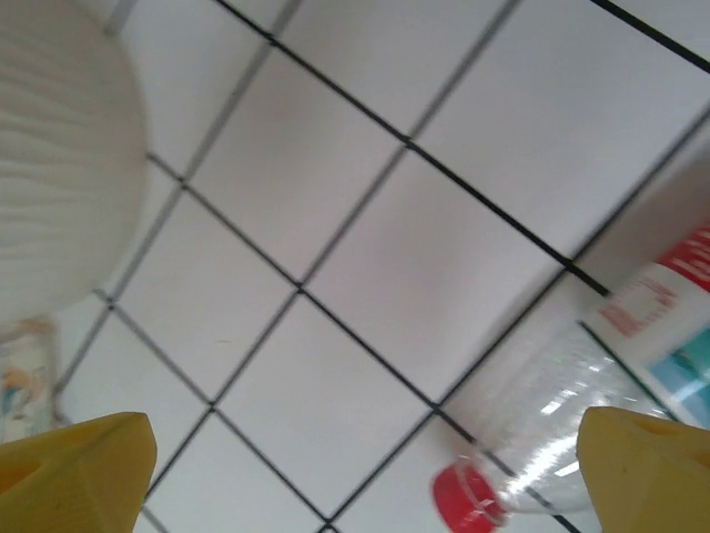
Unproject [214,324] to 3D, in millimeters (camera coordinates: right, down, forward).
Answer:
(-87, 33, 271)

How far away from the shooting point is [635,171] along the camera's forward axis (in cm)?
19.8

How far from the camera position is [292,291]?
253 mm

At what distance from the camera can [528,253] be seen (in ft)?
0.70

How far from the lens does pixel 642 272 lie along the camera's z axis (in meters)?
0.17

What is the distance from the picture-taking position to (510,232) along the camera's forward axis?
0.708 ft

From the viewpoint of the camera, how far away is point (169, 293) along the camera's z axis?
0.916 ft

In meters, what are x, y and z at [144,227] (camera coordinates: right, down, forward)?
(-0.135, -0.028, 0.280)

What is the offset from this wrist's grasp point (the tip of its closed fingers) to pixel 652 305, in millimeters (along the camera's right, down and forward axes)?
(105, -22, 63)

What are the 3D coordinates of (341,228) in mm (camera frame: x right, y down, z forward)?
(-7, -24, 242)

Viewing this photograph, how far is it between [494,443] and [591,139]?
15.6 centimetres

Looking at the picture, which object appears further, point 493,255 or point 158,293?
point 158,293

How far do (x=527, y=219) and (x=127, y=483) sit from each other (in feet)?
0.64

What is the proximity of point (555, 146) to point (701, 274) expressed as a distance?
0.284ft

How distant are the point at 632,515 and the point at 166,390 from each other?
0.27 meters

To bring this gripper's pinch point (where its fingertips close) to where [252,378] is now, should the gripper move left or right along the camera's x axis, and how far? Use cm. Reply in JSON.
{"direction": "left", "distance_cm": 6.4}

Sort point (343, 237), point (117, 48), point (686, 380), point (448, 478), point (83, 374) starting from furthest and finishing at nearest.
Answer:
point (83, 374), point (117, 48), point (343, 237), point (448, 478), point (686, 380)

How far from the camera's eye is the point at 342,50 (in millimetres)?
234

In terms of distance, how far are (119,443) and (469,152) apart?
0.636 feet

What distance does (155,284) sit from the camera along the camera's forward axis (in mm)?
282

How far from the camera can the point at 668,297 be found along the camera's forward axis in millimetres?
154

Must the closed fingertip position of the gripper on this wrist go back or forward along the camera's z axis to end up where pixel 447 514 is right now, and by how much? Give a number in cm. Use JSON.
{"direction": "forward", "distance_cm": 9.7}

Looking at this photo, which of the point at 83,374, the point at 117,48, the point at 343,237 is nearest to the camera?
the point at 343,237

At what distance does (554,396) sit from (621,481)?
14.8 centimetres

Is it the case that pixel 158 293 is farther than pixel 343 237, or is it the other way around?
pixel 158 293

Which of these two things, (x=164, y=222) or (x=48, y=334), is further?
(x=48, y=334)

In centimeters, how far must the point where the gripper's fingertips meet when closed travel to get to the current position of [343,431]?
16.8
